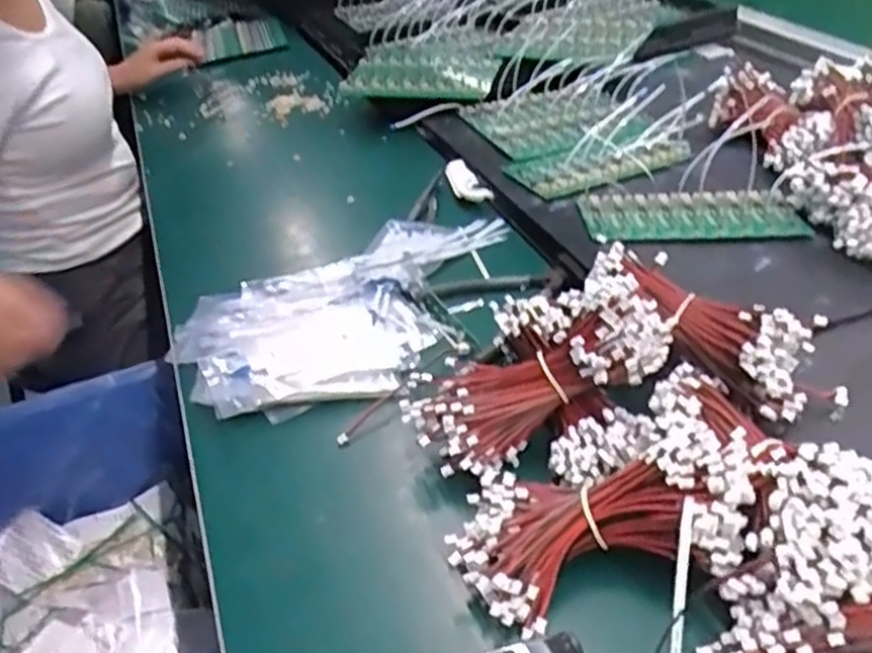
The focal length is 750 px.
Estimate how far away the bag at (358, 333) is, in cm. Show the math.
Opposite edges: (174, 362), (506, 226)
Physical size ≈ 32.0 cm
Size in the image = √((506 − 174)² + (362 − 226)²) = 359 px
Depth = focal length × physical size ÷ size in the image = 750 × 32.0 ÷ 359 = 66.9 cm
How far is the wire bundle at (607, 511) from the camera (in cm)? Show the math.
Opposite edges: (469, 586), (750, 421)
Physical size ≈ 19.0 cm
Size in the image = √((750 − 469)² + (586 − 421)²) = 326 px
Depth = focal length × physical size ÷ size in the image = 750 × 19.0 ÷ 326 = 43.7 cm
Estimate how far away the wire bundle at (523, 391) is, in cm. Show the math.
Opposite edges: (442, 473), (666, 331)
Physical size ≈ 18.0 cm
Size in the image = √((666 − 442)² + (473 − 331)²) = 265 px
Depth = focal length × physical size ÷ size in the image = 750 × 18.0 ÷ 265 = 50.9 cm
